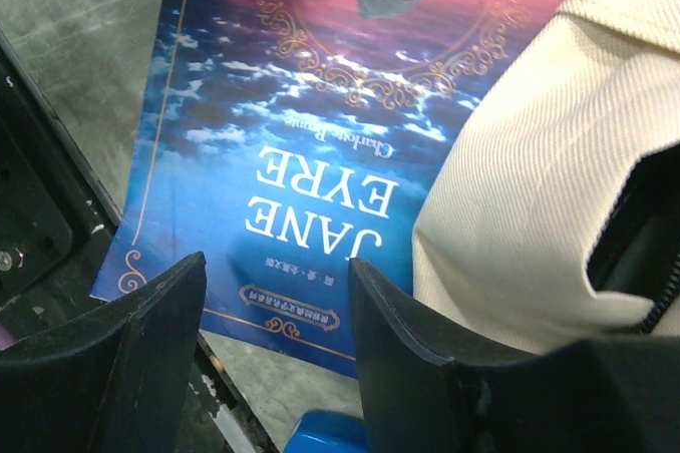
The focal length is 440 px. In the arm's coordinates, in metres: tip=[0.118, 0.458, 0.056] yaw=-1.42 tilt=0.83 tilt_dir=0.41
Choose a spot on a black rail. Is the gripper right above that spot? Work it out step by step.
Black rail: at (30, 202)
Spot straight below the gripper: (283, 259)
Error right in the picture ≈ -0.134 m
Error up in the picture ≈ 0.017 m
Picture right, in the arm's axes = (cos(yaw), sin(yaw)) = (cos(-1.42), sin(-1.42)) = (0.150, -0.989)
Picture up, in the arm's axes = (-sin(yaw), cos(yaw)) = (0.989, 0.150)
Move = error right · picture right + error up · picture up = -0.134 · (0.150, -0.989) + 0.017 · (0.989, 0.150) = (-0.003, 0.135) m
Goal = tip + move = (0.118, 0.458) + (-0.003, 0.135) = (0.115, 0.593) m
Length of the move = √((-0.003)² + 0.135²) = 0.135 m
Lined up (within 0.02 m)? 0.135 ≥ 0.02, so no
